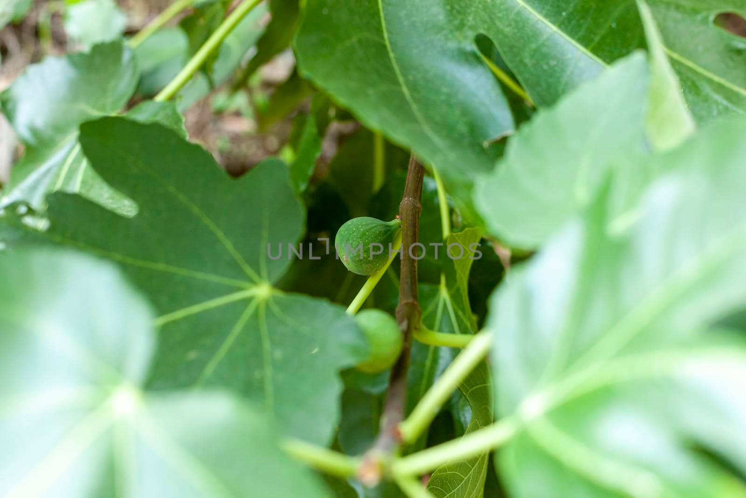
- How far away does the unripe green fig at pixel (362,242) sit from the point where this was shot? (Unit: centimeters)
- I'd say 34.3cm.
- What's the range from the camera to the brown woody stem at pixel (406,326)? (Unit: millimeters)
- The camera is 307mm from the brown woody stem at pixel (406,326).
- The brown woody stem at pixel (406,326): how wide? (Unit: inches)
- 0.3in wide.
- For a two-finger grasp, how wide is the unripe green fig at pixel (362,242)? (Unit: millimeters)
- I'd put it at 26mm.
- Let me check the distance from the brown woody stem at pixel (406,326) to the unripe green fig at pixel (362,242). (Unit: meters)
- Approximately 0.052m.
